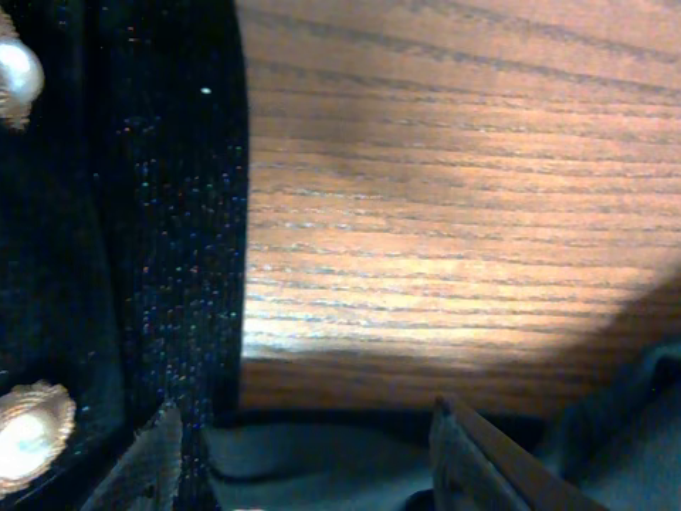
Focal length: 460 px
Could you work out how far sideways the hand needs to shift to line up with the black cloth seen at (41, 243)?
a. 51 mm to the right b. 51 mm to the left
b.
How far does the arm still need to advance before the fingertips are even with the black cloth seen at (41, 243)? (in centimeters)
1.4 cm
